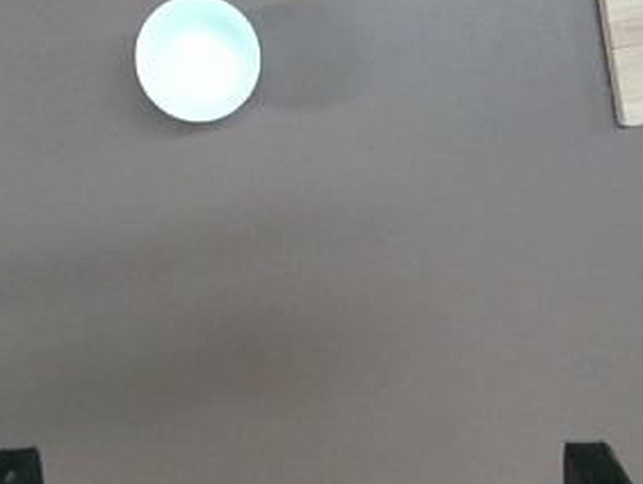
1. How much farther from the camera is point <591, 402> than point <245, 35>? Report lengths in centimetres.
9.5
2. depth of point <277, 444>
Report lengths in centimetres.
65.8
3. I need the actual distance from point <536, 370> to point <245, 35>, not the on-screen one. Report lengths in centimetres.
31.4
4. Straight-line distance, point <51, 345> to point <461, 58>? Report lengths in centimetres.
35.6
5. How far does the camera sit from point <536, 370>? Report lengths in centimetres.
64.1
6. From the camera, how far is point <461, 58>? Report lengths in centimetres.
60.1
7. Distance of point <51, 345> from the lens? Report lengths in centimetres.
65.1
